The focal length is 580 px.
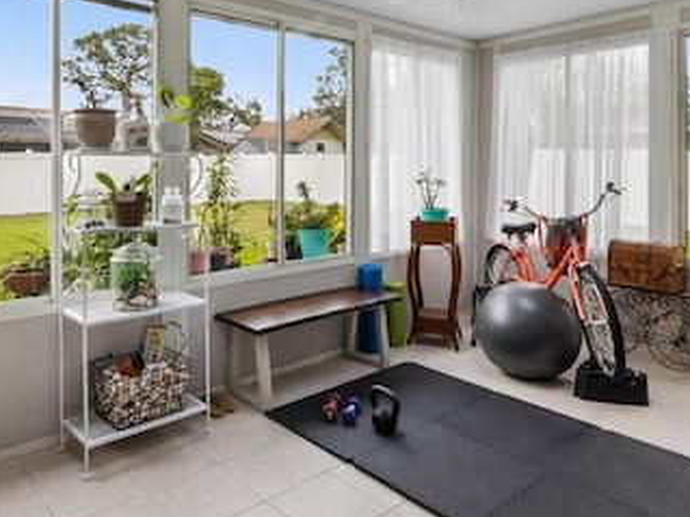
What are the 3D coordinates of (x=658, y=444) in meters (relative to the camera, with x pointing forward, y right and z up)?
(3.20, 1.50, -0.88)

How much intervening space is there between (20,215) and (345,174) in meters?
2.33

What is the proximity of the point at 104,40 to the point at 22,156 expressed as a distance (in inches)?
30.1

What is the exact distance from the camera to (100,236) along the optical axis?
2965mm

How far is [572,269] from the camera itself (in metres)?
3.87

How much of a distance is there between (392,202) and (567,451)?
215cm

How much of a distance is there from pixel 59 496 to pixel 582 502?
216cm

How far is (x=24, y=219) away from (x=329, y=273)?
216cm

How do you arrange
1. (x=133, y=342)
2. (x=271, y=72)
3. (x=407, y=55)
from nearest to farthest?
1. (x=133, y=342)
2. (x=271, y=72)
3. (x=407, y=55)

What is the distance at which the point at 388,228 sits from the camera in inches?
181

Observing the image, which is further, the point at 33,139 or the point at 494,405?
the point at 494,405

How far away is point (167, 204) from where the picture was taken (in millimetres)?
2887

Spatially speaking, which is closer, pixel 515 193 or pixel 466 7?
pixel 466 7

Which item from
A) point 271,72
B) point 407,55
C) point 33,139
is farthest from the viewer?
point 407,55

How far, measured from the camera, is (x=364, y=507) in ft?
8.28

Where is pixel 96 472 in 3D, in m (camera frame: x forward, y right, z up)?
(2.61, -1.14, -0.95)

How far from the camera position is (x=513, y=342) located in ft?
12.4

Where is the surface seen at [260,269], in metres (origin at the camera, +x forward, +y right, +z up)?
(3.76, -0.57, -0.05)

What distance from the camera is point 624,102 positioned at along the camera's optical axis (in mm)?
4393

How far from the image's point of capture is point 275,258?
392cm

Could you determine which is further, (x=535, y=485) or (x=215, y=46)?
(x=215, y=46)

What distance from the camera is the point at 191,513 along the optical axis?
2369 mm

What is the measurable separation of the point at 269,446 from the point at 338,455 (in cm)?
34
